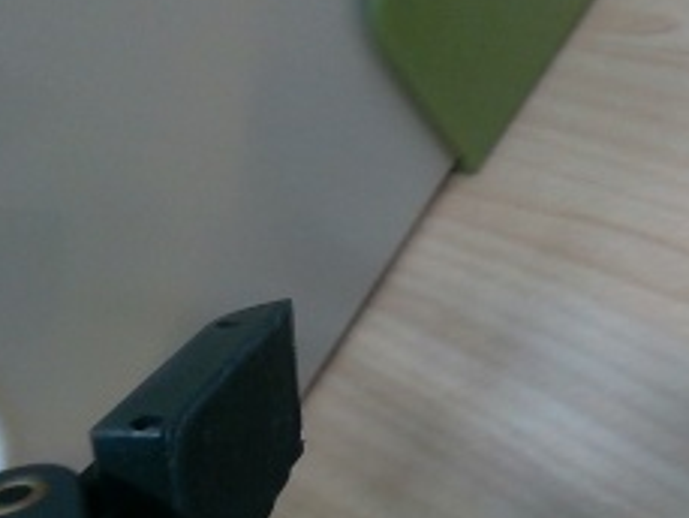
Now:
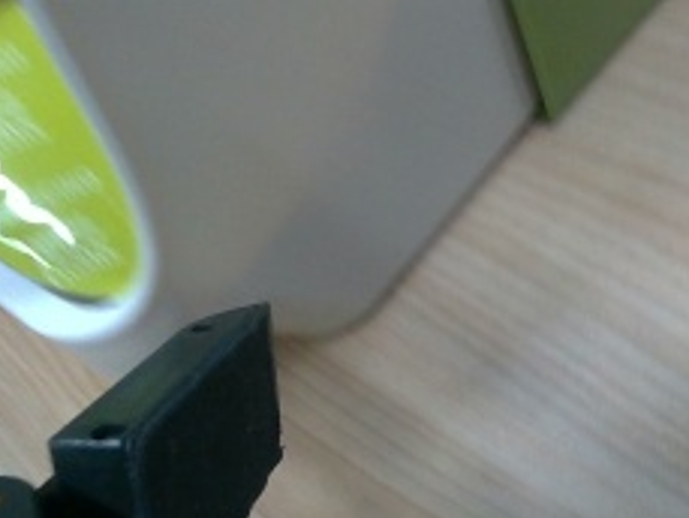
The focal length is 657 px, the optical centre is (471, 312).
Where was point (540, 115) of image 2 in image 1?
[457, 169]
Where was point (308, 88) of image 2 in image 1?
[165, 216]
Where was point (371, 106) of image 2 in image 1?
[250, 212]
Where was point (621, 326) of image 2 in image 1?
[559, 390]
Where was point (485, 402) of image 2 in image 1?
[423, 491]
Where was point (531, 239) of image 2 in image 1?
[460, 303]
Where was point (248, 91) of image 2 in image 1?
[87, 240]
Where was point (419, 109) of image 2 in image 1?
[311, 199]
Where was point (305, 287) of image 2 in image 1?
hidden
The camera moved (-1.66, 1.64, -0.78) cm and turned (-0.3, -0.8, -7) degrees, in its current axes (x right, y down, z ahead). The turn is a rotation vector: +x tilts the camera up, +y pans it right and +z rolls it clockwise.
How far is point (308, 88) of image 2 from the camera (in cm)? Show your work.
In image 1: (165, 216)
Lens distortion: small
Corrected for the turn = (165, 216) rotated by (0.3, 0.8, 7) degrees = (190, 177)
Shift in x = 190 - 308 = -118 px
Pixels from centre = 190 - 471 = -281 px
Depth = (focal length * move right - pixels from centre * move ahead) / shift = (657 * (-1.66) - (-281) * (-0.78)) / (-118) = (-1090.62 - 219.18) / (-118) = -1309.8 / (-118) = 11.1 cm
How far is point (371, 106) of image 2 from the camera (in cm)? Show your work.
In image 1: (250, 212)
Lens distortion: small
Corrected for the turn = (250, 212) rotated by (0.3, 0.8, 7) degrees = (274, 183)
Shift in x = 274 - 371 = -97 px
Pixels from centre = 274 - 471 = -197 px
Depth = (focal length * move right - pixels from centre * move ahead) / shift = (657 * (-1.66) - (-197) * (-0.78)) / (-97) = (-1090.62 - 153.66) / (-97) = -1244.28 / (-97) = 12.8 cm
